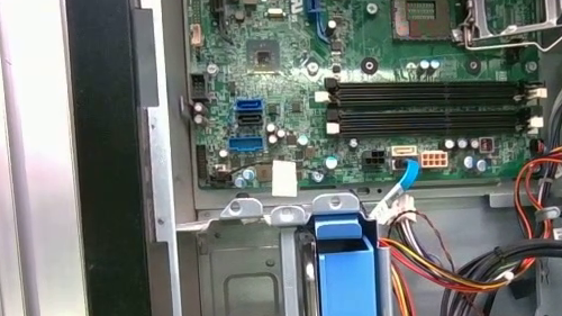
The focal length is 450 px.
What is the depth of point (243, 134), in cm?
30.1
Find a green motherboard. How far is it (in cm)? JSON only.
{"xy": [287, 27], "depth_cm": 30.4}
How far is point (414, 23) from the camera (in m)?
0.313
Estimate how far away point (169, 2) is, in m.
0.251
